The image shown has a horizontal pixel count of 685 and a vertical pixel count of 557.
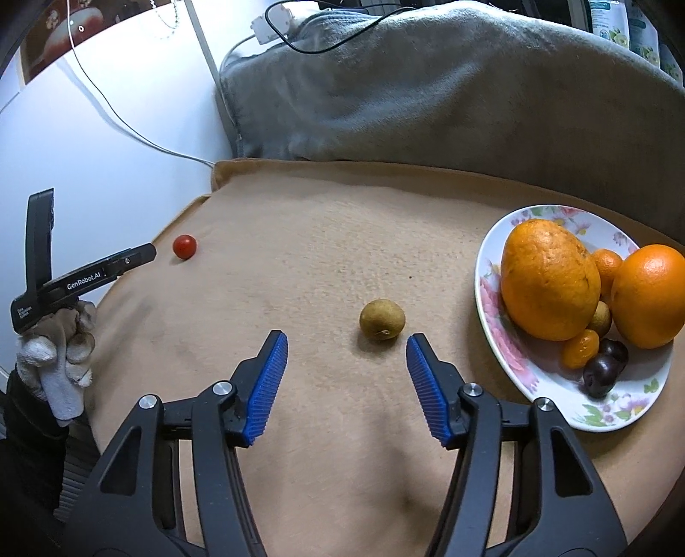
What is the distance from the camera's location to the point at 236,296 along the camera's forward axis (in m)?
0.230

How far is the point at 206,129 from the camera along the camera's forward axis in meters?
0.364

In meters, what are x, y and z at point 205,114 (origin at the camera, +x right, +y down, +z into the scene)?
(-0.238, -0.268, 0.349)

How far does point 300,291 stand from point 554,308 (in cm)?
18.2

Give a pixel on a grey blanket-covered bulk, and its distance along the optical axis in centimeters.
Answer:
[428,94], 19.7 centimeters

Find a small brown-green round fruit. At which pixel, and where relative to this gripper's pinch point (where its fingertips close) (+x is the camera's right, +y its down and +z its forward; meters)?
[382, 319], offset (0.021, -0.007, 0.025)

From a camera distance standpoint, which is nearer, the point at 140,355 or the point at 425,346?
the point at 425,346

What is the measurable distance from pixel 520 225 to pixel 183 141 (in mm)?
462

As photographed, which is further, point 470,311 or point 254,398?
point 470,311

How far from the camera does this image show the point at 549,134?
0.157 m

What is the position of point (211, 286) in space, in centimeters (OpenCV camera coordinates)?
(-13.7, 1.6, 24.8)

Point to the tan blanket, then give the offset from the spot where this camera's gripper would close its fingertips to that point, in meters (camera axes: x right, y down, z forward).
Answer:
[299,239], offset (-0.045, -0.068, 0.131)

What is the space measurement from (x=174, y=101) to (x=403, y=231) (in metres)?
0.405

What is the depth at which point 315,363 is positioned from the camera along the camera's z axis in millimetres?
169

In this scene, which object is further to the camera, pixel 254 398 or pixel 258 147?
pixel 258 147

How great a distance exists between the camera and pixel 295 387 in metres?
0.159

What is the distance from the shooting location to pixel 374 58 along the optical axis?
199 mm

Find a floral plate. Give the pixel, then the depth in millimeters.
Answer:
(534, 377), 105 millimeters

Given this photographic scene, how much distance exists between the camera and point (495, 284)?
149 millimetres

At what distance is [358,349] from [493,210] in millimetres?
177

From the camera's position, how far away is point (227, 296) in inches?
9.17
